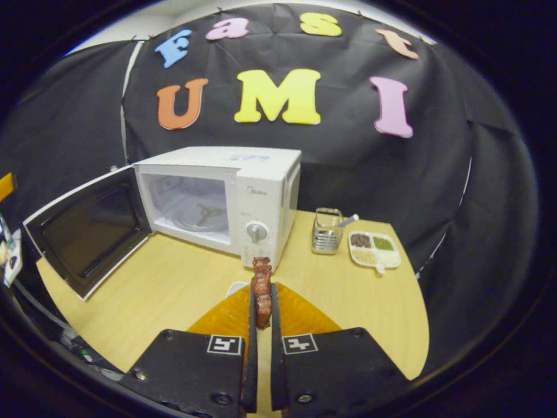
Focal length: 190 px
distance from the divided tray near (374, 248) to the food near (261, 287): 508 mm
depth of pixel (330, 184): 731 mm
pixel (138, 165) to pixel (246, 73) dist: 611 mm
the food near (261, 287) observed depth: 127 mm
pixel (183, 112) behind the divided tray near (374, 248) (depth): 149 mm
